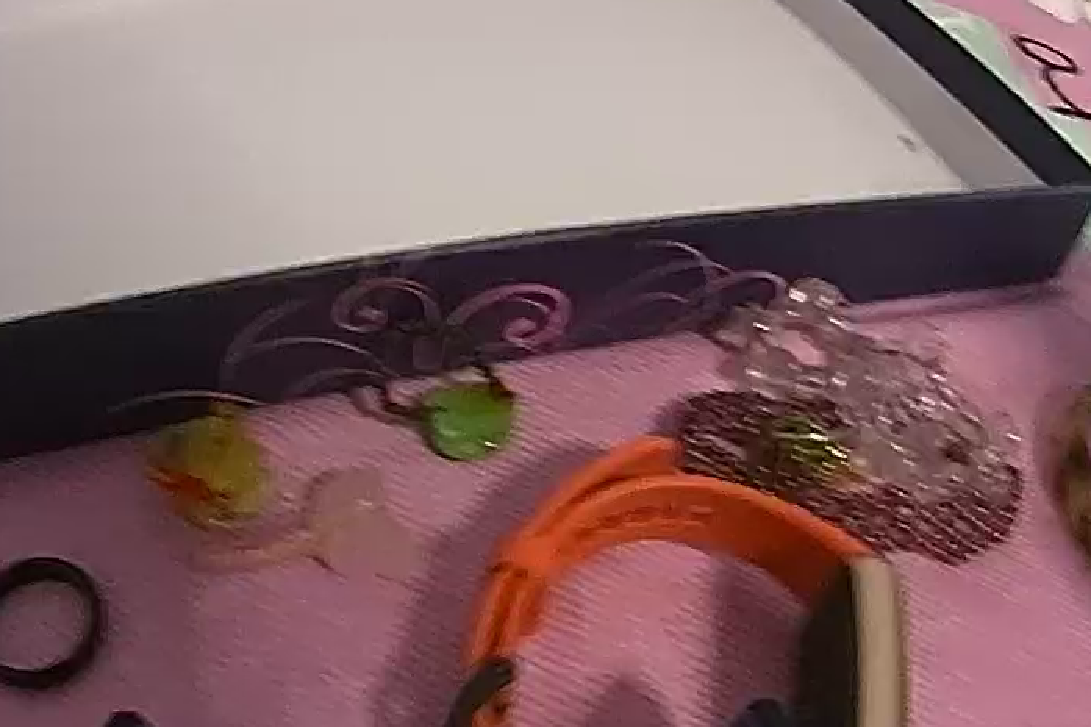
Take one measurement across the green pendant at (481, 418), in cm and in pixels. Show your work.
Physical span ≈ 1.6 cm
Edge pixels: (422, 430), (514, 412)
Span in pixels = √((514 - 422)² + (430 - 412)²) = 94 px
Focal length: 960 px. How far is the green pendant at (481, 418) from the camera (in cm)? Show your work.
Distance from the camera = focal length · physical span / span in pixels = 960 · 1.6 / 94 = 16.3 cm
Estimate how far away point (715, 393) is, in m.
0.17
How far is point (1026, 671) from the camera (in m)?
0.14
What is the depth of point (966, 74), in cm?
22.0
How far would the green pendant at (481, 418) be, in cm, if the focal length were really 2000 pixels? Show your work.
Distance from the camera = focal length · physical span / span in pixels = 2000 · 1.6 / 94 = 34.0 cm
